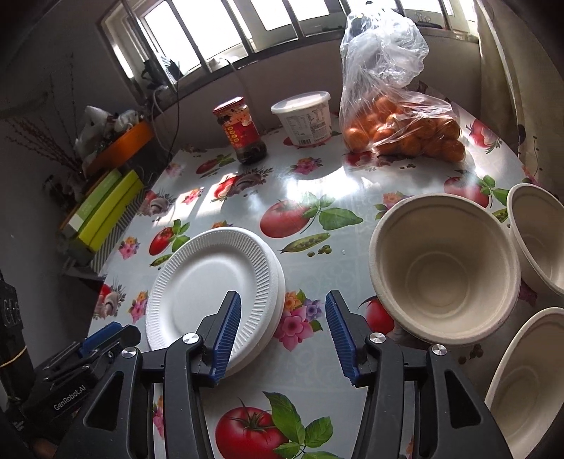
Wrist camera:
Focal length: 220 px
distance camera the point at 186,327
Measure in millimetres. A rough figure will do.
about 203 mm
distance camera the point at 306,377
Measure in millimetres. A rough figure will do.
about 150 mm
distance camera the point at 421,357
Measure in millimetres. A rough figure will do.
about 65 mm
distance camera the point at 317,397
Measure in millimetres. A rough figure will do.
about 136 mm
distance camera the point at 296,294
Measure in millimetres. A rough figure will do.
about 204 mm
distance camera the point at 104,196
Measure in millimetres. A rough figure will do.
about 474 mm
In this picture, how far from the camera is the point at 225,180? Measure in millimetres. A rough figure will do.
about 422 mm
